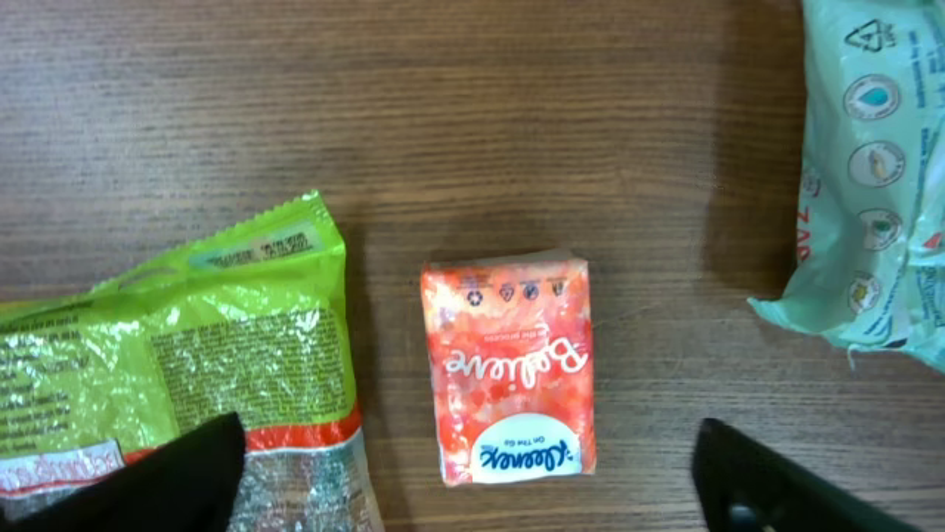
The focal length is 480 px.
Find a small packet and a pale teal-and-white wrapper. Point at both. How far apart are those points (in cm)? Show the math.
Small packet: at (507, 305), depth ≈ 14.5 cm
Pale teal-and-white wrapper: at (861, 300), depth ≈ 13.7 cm
Offset across the image ≈ 10.2 cm
Depth offset = 14.5 − 13.7 = 0.8 cm
Total distance = √(offset across the image² + depth offset²) = √(10.2² + 0.8²) = 10.2 cm
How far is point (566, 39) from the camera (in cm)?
16.3
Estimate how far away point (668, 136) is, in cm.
16.9
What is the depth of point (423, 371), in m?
0.180
